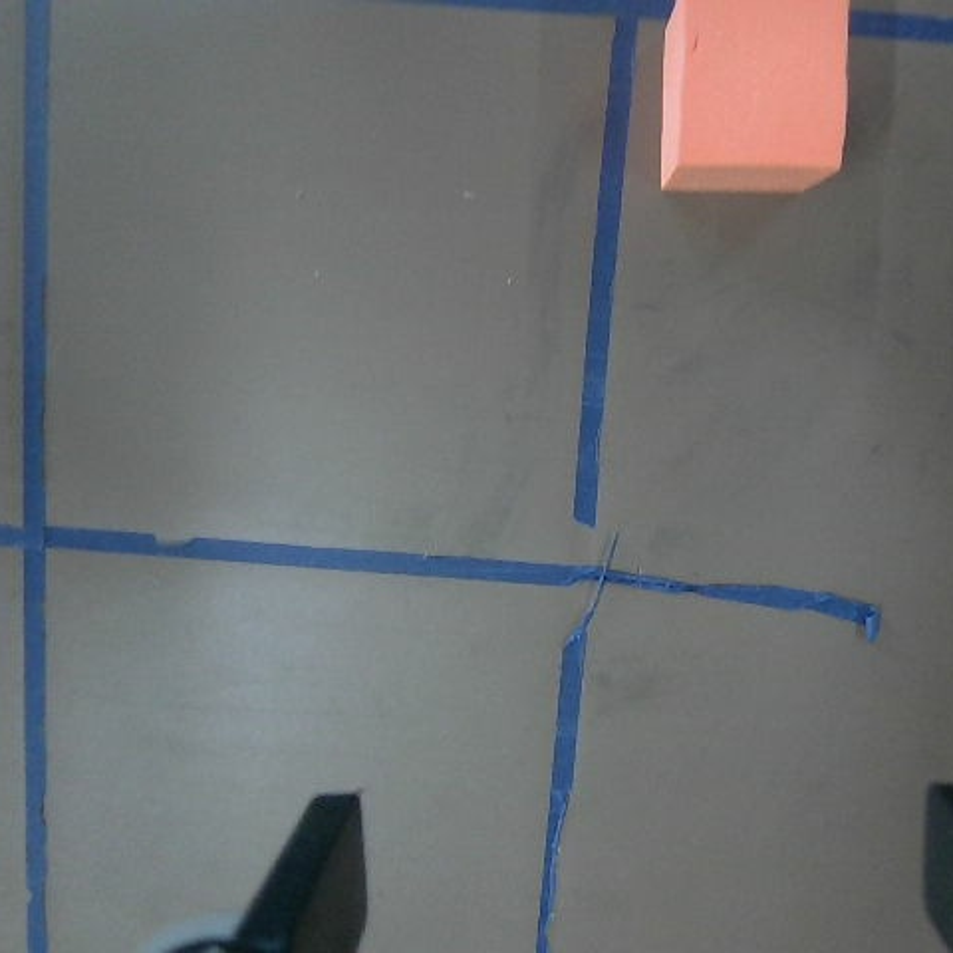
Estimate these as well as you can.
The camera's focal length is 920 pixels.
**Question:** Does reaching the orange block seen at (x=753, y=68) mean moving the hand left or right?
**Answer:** right

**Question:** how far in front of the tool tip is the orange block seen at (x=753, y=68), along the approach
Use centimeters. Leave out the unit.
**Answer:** 17.8

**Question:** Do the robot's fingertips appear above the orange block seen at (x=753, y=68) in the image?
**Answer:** no

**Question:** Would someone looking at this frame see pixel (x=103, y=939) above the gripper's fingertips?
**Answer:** no

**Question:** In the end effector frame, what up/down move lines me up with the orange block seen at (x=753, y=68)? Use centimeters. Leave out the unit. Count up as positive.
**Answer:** +18.3

